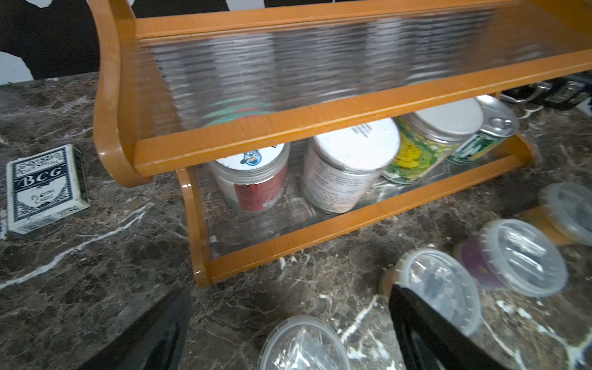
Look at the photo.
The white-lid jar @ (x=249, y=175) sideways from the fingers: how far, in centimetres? 3.6 cm left
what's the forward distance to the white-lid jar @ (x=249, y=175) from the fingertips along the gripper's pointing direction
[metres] ~0.102 m
